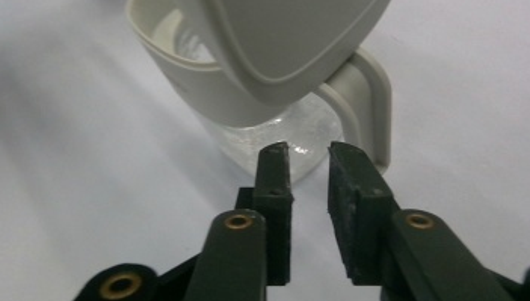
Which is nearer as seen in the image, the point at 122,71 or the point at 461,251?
the point at 461,251

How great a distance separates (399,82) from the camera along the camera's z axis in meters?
0.209

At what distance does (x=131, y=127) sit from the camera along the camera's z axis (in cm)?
25.0

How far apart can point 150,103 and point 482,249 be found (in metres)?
0.236

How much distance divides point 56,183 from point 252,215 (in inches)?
8.85

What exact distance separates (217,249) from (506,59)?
222 mm

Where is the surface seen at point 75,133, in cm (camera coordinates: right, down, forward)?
(-14.7, -1.3, 26.3)

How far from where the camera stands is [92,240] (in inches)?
8.33

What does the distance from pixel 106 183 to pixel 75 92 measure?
0.348ft

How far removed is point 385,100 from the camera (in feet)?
0.384

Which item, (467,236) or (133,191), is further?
(133,191)

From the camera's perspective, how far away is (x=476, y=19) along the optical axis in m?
0.218

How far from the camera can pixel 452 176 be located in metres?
0.171

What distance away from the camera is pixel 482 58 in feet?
0.663

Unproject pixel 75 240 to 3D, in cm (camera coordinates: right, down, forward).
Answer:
(-12.0, 5.7, 21.5)

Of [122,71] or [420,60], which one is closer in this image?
[420,60]

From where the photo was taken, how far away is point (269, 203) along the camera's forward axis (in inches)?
2.99
